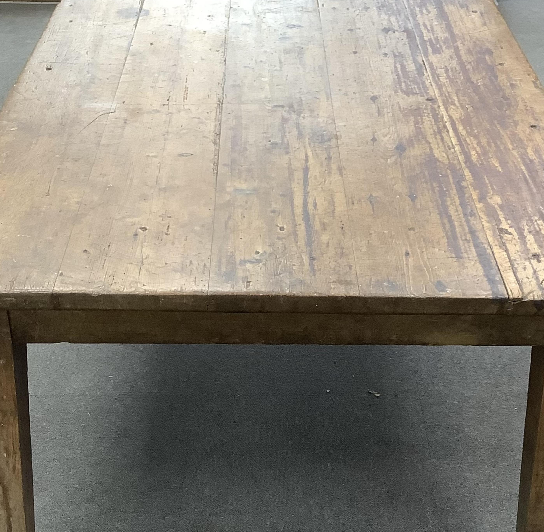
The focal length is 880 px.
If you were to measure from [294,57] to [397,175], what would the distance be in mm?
455

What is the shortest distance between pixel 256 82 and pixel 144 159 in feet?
1.05

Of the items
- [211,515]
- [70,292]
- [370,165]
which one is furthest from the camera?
[211,515]

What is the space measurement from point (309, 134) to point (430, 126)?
0.18 meters

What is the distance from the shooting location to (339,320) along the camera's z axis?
1.03m

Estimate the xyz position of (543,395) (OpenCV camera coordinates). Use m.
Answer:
(0.33, 0.16, 1.06)

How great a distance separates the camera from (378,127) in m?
1.31

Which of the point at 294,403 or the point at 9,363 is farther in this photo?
the point at 294,403

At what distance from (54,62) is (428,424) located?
0.93 m

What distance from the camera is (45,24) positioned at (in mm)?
3053

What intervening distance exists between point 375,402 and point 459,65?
2.11 feet

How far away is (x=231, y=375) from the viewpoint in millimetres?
1747

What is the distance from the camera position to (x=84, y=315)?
1.01 m

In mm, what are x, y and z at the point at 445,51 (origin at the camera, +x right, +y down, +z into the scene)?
(311, -384, 1572)

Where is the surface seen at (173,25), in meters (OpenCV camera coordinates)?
(-0.19, -0.46, 1.67)

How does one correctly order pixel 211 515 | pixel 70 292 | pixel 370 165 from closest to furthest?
pixel 70 292, pixel 370 165, pixel 211 515

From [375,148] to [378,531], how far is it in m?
0.62

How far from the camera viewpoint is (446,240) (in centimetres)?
105

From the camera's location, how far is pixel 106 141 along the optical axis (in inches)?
49.7

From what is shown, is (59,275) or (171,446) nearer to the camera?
(59,275)

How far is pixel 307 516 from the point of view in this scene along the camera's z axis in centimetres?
144

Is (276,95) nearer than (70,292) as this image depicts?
No

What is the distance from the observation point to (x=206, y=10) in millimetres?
1751
